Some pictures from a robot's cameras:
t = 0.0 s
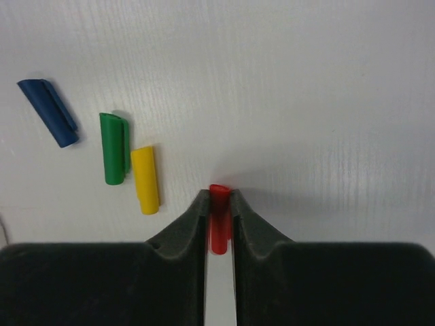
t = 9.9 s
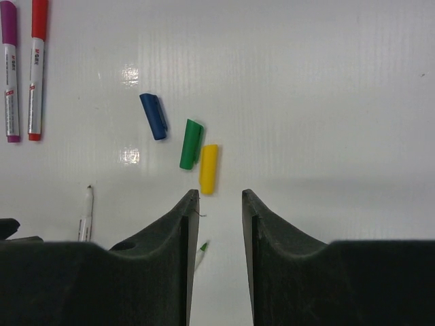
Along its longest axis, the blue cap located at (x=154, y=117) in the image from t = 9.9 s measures 42 mm.
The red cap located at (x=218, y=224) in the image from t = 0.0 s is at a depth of 148 mm.
